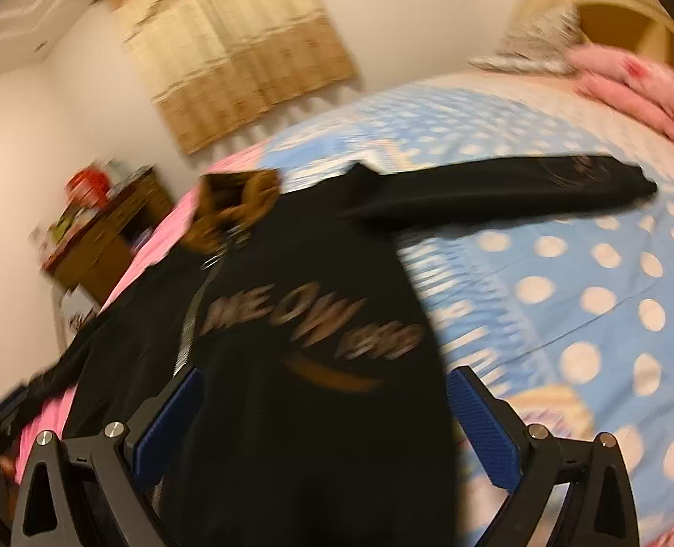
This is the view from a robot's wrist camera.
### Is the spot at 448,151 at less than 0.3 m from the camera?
No.

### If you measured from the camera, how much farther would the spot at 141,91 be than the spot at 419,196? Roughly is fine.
1.30 m.

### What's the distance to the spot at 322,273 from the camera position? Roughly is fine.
0.26 m.

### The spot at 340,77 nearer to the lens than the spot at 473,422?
No.

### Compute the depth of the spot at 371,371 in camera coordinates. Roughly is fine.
0.17 m.

